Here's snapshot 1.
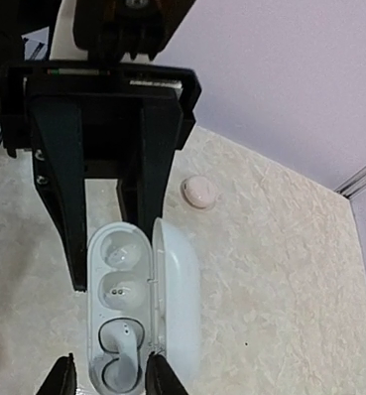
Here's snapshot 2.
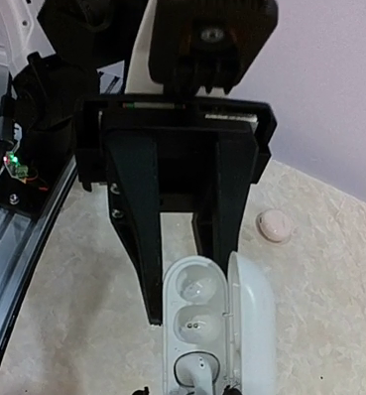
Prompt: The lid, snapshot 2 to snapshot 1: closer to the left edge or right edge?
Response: Left edge.

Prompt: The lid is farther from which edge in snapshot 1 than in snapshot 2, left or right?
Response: Right.

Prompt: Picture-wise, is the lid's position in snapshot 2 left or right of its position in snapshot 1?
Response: Right.

